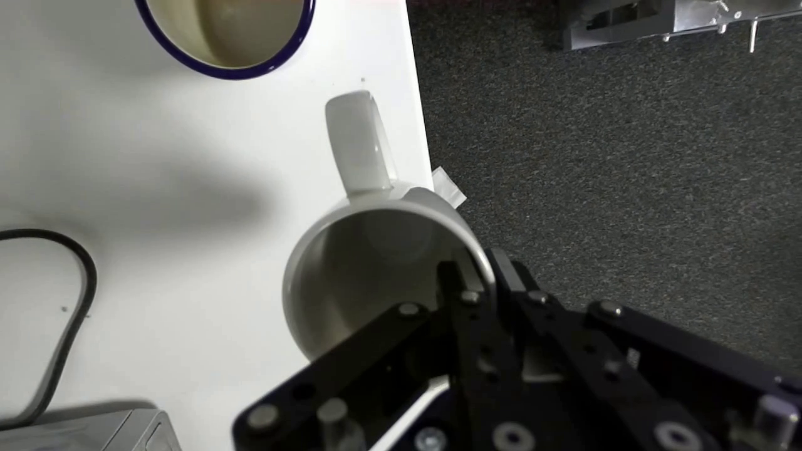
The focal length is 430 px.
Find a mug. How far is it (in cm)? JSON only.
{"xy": [232, 38], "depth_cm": 29.6}
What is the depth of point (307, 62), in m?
0.306
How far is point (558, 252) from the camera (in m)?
1.372
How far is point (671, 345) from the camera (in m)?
0.105
